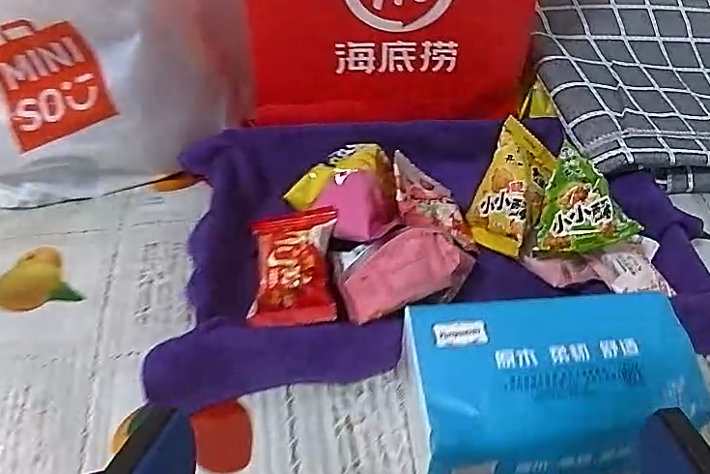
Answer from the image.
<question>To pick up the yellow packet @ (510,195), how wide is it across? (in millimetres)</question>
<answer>44 mm wide.</answer>
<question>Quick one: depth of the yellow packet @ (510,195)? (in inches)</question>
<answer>Looks like 15.2 in.</answer>
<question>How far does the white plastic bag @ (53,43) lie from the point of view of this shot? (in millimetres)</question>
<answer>That's 336 mm.</answer>
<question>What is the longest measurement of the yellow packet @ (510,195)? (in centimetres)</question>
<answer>close to 8.5 cm</answer>
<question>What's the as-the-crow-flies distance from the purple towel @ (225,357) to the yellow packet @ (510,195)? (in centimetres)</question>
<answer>The distance is about 20.6 cm.</answer>
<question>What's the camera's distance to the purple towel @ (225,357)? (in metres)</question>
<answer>Close to 0.310 m.</answer>
